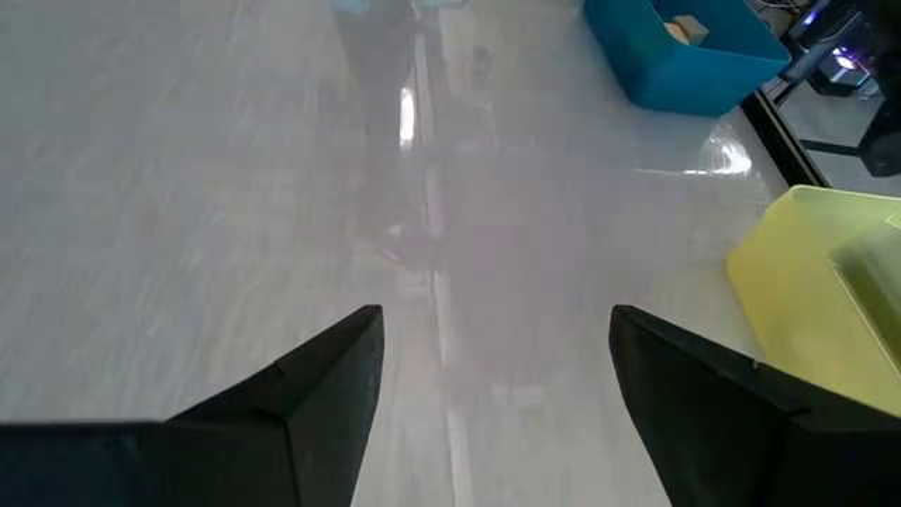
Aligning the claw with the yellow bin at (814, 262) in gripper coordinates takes 0.199 m right and 0.040 m down.
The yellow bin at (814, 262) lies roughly 0.249 m from the fingertips.
